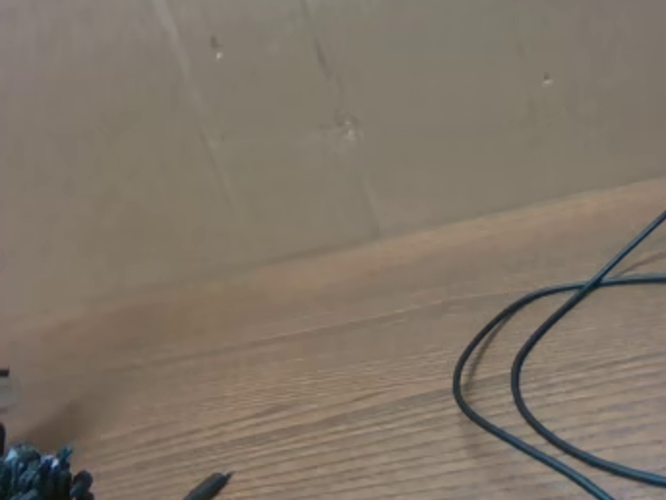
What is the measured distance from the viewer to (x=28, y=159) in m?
0.726

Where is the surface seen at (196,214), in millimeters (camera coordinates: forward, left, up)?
(705, 149, 39)

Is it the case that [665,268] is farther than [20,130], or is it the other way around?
[20,130]

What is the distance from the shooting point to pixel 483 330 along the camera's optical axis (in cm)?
44.2

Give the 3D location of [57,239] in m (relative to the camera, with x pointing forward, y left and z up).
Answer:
(0.765, 0.325, 0.012)

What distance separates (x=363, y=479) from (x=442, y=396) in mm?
76

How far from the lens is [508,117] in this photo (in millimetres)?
580

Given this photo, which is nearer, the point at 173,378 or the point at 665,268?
the point at 665,268

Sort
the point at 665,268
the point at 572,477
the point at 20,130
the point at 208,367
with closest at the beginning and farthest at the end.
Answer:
the point at 572,477
the point at 665,268
the point at 208,367
the point at 20,130

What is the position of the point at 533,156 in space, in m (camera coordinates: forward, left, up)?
(0.590, -0.192, 0.090)

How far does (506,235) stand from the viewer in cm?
56.7

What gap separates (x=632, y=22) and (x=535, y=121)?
0.115 m

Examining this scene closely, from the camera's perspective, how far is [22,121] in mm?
705

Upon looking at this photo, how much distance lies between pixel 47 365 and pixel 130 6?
0.368m

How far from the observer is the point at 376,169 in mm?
633

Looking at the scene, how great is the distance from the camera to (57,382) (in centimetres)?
61.9

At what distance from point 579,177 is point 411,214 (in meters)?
0.169

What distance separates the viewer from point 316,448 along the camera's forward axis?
399 millimetres

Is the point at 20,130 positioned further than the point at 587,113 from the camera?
Yes

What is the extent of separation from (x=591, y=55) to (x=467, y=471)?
1.274 feet

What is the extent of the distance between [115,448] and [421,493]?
25.4 cm

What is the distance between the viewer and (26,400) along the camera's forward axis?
1.995ft

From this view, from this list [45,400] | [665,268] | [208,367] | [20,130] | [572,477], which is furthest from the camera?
[20,130]
